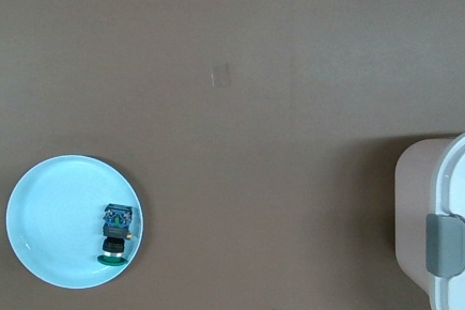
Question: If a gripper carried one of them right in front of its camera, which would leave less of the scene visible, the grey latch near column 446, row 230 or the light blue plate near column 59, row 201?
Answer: The light blue plate.

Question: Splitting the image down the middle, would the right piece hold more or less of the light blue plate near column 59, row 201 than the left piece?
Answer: Less.

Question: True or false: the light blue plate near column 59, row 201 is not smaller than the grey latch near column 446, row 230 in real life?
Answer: True.

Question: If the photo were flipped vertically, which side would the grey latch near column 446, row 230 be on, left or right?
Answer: Right.

